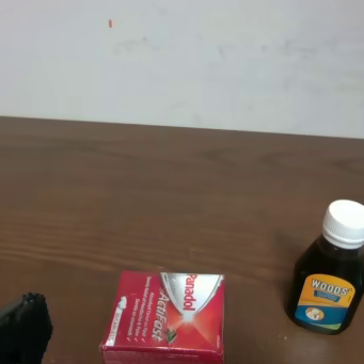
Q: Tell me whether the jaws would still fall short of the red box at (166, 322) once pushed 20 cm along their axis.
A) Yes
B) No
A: B)
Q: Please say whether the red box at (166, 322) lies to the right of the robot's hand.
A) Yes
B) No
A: B)
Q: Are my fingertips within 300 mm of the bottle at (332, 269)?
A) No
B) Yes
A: B)
